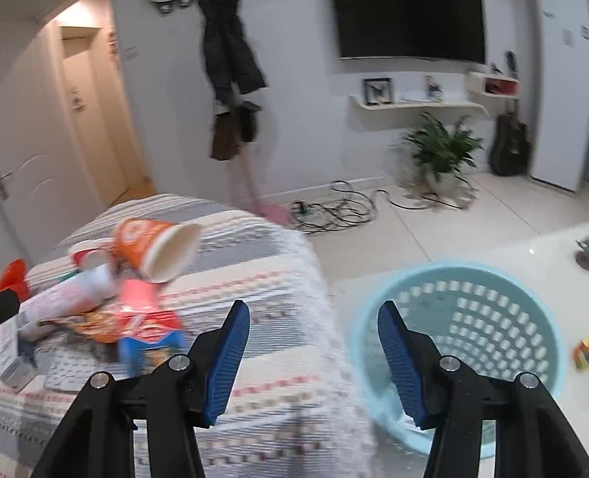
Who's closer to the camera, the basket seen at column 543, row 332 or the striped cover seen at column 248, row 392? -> striped cover
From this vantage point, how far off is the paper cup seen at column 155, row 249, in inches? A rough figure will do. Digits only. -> 12
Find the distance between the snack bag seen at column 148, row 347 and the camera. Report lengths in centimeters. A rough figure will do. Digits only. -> 20
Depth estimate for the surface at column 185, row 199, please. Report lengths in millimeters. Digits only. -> 486
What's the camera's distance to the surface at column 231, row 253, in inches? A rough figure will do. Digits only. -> 13
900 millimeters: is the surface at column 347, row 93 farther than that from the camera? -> Yep.
